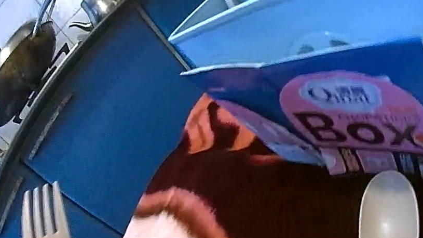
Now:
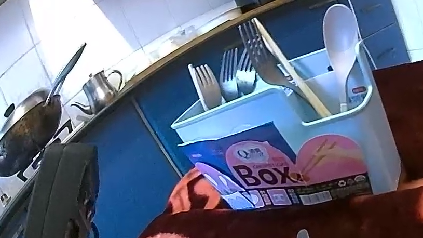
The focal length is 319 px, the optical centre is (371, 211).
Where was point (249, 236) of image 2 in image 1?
[325, 229]
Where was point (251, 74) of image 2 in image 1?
out of view
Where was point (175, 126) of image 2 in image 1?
[175, 39]
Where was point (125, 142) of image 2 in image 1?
[130, 56]
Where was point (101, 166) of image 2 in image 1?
[103, 89]
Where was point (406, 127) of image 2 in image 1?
out of view
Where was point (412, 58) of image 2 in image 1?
out of view
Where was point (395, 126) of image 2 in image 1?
out of view
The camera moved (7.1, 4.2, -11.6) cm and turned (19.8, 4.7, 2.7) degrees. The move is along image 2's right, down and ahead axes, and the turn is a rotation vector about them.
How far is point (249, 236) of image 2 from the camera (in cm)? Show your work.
In image 1: (325, 229)
Lens distortion: too large to triangulate
Depth by eye ≈ 26.3 cm
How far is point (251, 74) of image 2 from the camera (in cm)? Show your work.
In image 1: out of view, so can't triangulate
Depth by eye ≈ 26.3 cm
